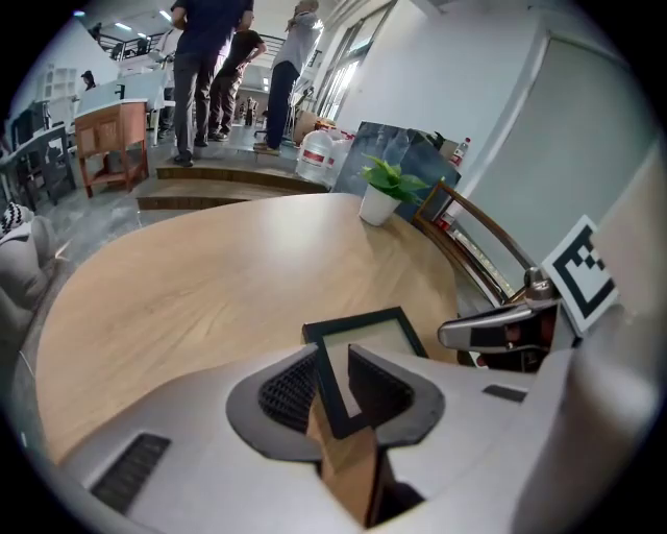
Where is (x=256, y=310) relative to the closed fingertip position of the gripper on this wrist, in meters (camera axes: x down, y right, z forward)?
(-0.005, -0.093, 0.051)

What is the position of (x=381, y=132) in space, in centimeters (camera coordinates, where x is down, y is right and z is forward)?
(-70.5, 25.4, 66.0)

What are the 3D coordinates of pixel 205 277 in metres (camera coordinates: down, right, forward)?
(0.013, -0.153, 0.158)

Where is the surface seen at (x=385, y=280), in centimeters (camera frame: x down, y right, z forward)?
(2.4, 9.6, 28.5)

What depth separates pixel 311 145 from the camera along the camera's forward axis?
3.951 ft

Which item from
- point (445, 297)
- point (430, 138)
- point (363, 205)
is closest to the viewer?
point (445, 297)

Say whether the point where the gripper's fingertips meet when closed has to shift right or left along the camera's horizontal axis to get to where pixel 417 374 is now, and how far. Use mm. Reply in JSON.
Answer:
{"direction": "right", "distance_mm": 32}

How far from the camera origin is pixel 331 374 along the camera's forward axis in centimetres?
13.9

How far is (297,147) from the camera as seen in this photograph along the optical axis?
6.810 feet

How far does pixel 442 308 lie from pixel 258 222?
409mm

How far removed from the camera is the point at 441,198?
32.54 inches

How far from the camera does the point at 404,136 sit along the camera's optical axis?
0.544 m

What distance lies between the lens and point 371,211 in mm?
426

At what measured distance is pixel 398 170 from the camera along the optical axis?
396 mm

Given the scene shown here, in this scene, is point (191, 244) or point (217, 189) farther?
point (217, 189)

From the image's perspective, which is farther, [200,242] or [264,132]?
[264,132]

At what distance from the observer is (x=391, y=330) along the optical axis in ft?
0.650

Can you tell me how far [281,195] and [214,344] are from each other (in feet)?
4.295

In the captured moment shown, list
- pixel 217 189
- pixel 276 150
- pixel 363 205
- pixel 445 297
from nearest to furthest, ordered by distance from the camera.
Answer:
pixel 445 297, pixel 363 205, pixel 217 189, pixel 276 150

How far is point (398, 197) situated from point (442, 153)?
0.928 meters

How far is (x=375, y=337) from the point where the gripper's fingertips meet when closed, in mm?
92

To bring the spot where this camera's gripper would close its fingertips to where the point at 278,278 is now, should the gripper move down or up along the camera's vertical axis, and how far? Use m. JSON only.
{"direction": "up", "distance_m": 0.038}

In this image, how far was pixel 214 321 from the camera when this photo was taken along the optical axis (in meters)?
0.133

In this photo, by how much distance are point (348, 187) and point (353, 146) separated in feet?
0.943

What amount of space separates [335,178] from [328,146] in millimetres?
319

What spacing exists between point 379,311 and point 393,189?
319 mm

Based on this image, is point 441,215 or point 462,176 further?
point 441,215
